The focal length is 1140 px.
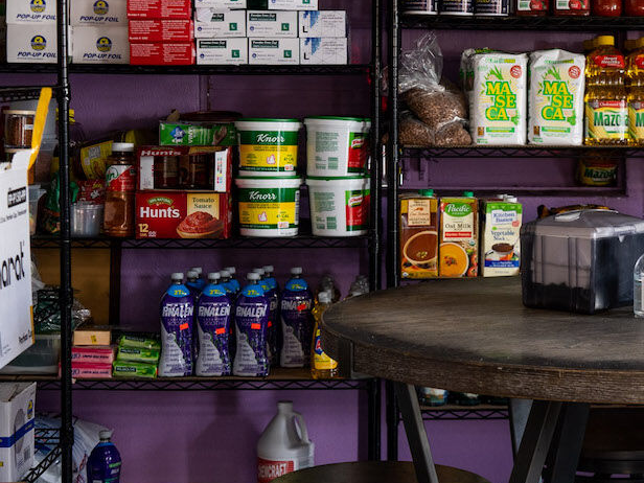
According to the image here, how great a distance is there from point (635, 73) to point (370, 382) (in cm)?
123

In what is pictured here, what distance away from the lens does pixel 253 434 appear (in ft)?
13.2

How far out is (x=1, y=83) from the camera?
155 inches

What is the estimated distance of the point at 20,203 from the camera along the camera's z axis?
291 cm

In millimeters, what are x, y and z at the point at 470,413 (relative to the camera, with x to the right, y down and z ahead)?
(452, 518, 3481)

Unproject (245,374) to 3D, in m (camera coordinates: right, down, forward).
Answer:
(-0.22, 0.40, 3.57)

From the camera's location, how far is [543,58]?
3.32m

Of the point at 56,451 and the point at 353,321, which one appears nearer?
the point at 353,321

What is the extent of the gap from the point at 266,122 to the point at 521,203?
91 centimetres

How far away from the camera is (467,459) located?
13.0 feet

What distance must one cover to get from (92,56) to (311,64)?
662 millimetres

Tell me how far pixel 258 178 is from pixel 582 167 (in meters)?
1.08

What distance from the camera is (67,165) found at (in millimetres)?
3205

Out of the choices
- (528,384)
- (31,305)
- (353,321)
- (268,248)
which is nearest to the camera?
(528,384)

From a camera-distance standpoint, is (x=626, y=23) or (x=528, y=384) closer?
(x=528, y=384)

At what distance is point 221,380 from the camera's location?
11.9 feet

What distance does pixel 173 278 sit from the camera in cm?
389

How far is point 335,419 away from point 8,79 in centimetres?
157

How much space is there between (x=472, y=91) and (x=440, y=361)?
180 cm

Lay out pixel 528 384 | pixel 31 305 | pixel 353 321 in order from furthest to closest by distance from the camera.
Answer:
1. pixel 31 305
2. pixel 353 321
3. pixel 528 384

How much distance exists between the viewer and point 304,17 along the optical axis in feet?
11.3

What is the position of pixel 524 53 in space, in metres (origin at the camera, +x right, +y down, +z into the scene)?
(0.61, -0.57, 3.39)

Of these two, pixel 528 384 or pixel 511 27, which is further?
pixel 511 27
